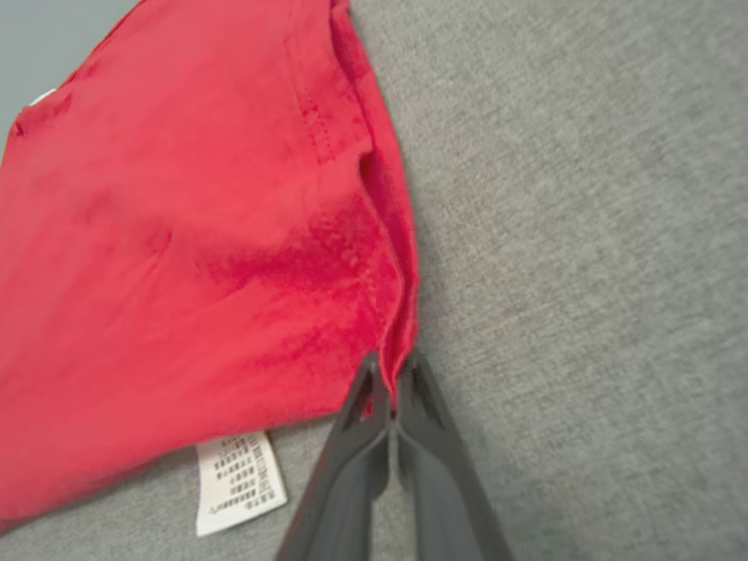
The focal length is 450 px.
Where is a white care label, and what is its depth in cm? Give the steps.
Pixel: (238, 478)
Edge pixels: (219, 438), (244, 522)
Size in pixels = sqrt((244 - 219)^2 + (522 - 438)^2) = 88 px
Real size ≈ 2.2 cm
Distance from the camera = focal length * real size / size in pixels = 450 * 2.2 / 88 = 11.3 cm
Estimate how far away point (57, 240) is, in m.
0.191
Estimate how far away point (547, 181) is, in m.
0.091
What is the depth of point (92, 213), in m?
0.178
